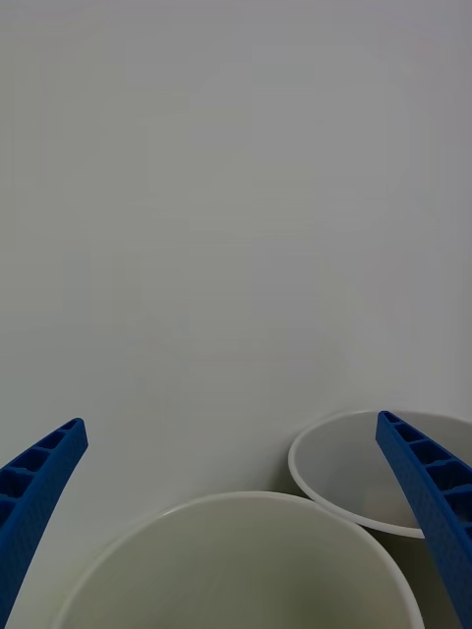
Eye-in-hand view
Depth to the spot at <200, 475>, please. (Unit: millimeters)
Roughly 332 mm.
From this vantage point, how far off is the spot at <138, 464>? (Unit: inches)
The depth is 11.6 in.
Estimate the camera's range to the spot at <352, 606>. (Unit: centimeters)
Estimated at 25.2 cm.
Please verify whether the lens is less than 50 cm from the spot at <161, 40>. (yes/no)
yes
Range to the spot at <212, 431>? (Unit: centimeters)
About 33.9 cm from the camera.
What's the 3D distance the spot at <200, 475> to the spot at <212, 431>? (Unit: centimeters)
Roughly 3.8 cm in a straight line.
